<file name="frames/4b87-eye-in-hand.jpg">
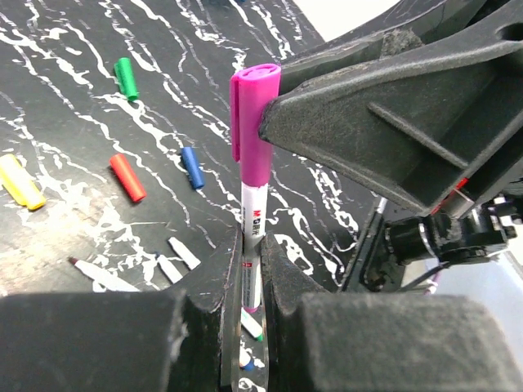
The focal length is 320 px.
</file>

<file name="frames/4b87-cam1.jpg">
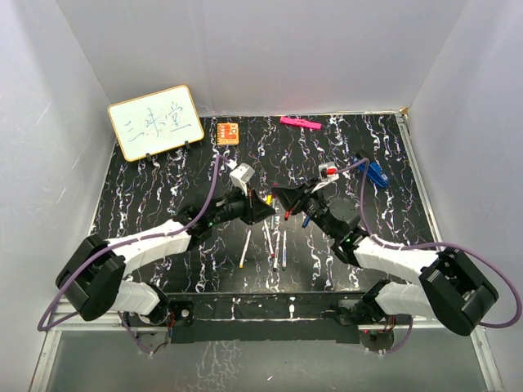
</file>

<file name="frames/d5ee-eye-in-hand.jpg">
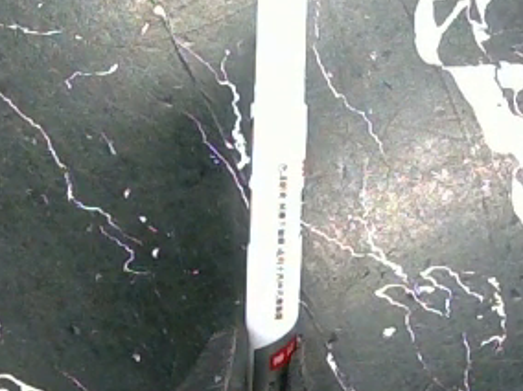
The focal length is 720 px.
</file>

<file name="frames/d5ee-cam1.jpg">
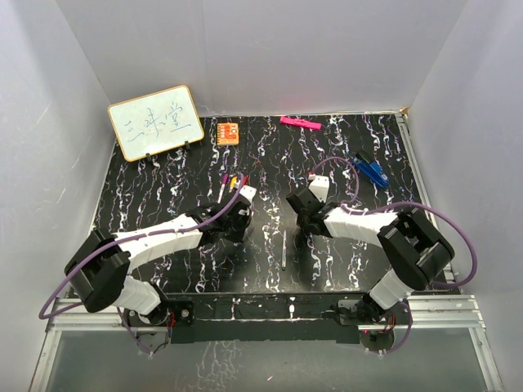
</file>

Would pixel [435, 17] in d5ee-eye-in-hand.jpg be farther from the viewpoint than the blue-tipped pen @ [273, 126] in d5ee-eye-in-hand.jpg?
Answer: yes
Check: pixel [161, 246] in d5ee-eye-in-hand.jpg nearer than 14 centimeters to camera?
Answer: no
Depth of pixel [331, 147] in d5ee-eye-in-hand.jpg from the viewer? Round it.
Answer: 18 centimeters
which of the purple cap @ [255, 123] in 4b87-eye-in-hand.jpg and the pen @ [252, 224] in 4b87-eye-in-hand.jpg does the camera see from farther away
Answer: the pen
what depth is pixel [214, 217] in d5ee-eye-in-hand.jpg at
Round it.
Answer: 18 centimeters
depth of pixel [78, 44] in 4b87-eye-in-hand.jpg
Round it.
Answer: 30 centimeters
